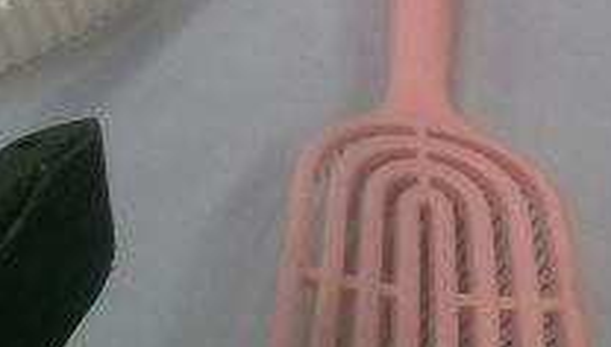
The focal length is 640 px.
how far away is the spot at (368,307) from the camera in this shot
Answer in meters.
Around 0.150 m.

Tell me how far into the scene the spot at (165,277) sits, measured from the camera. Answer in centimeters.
Estimated at 19.4 cm.

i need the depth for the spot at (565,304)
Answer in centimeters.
I'd say 14.9 cm.

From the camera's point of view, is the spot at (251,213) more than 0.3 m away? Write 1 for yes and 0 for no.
0

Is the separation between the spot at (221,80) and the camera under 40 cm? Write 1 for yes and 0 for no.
1

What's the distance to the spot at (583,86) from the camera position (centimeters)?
It's roughly 23.2 cm from the lens.

